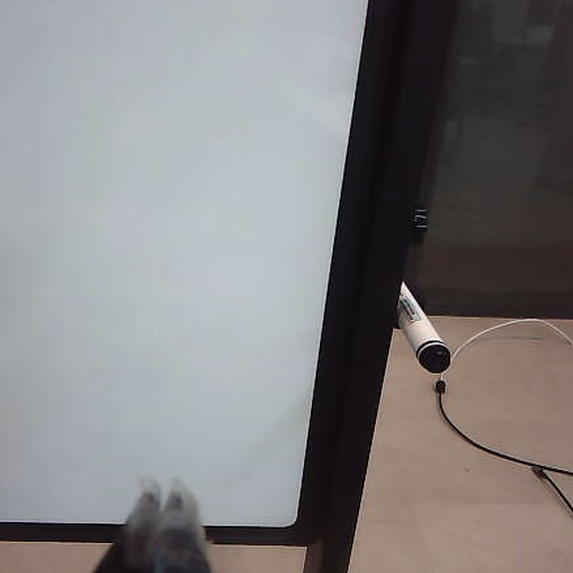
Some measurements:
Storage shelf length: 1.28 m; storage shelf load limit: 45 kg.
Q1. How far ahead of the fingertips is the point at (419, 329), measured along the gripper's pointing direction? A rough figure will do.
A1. ~19 centimeters.

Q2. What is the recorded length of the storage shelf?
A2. 1.28 m

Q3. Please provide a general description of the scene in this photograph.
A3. A large, pale, blank panel with a black frame fills the left side of the view, with blurred gripper tips in front of its lower edge. To the right, a white cylindrical object with a dark end protrudes from behind the frame, and thin cables lie nearby. A dark, glossy panel occupies the upper right.

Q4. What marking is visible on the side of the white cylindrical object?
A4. A small label with dark print.

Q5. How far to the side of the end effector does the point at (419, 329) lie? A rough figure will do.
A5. Right by 11 centimeters.

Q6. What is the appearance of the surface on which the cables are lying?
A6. The cables are lying on a plain, light brown surface.

